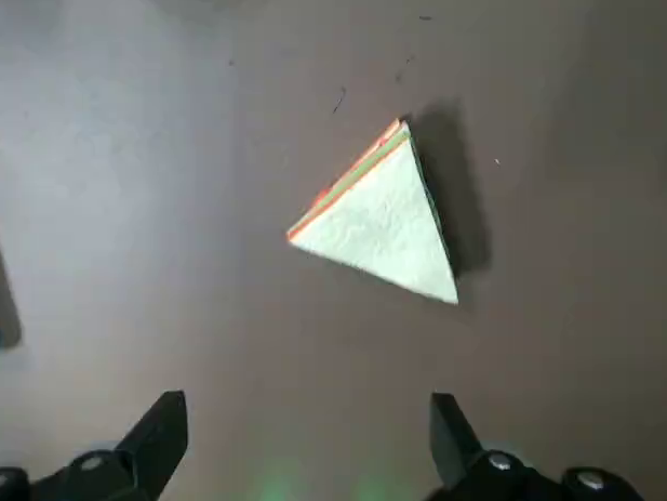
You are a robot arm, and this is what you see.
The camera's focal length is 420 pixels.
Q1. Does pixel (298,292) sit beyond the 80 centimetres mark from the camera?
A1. No.

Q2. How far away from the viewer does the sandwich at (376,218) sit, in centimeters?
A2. Around 30.8 centimetres.

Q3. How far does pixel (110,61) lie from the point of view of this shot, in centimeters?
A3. Around 31.5 centimetres.

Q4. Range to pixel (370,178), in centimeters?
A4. Around 29.4 centimetres.

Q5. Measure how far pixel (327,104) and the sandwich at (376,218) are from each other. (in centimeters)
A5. Around 9.6 centimetres.

